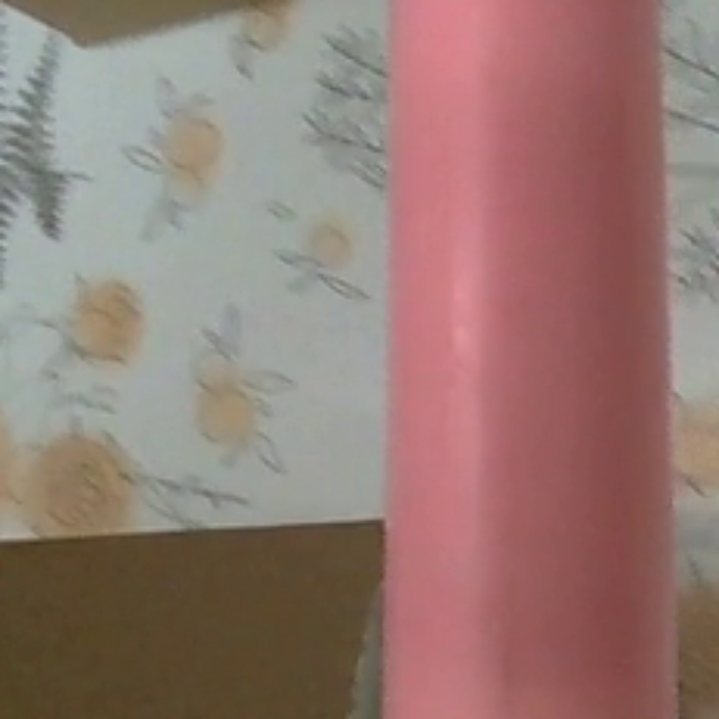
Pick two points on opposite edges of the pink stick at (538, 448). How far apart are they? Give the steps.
Physical span ≈ 1.3 cm
Endpoints: (390, 448), (667, 448)
Apparent span = 667 − 390 = 277 px
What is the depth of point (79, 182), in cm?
28.1
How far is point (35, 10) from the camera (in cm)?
26.1
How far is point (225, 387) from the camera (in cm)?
26.4
